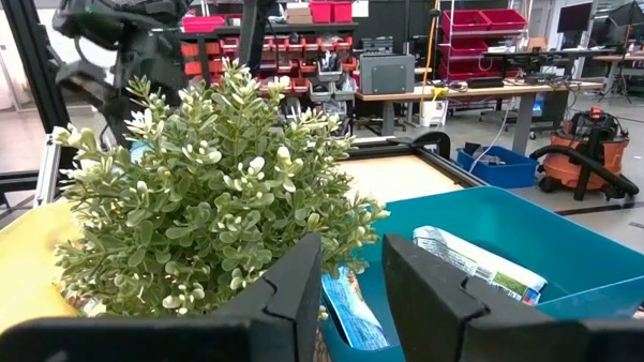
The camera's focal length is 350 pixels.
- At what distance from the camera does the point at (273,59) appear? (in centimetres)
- 202.1 centimetres
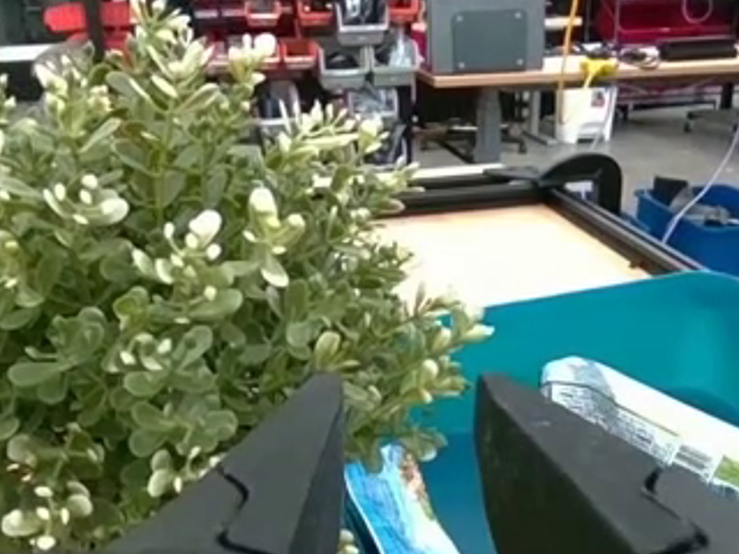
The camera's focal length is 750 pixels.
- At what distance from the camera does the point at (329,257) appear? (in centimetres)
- 19.0 centimetres
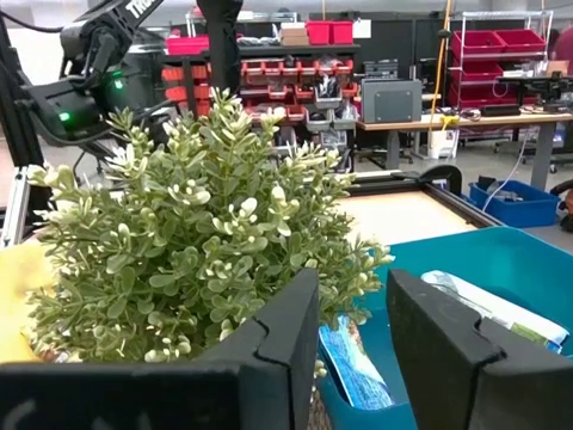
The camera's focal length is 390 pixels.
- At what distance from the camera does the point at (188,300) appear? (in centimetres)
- 16.9 centimetres
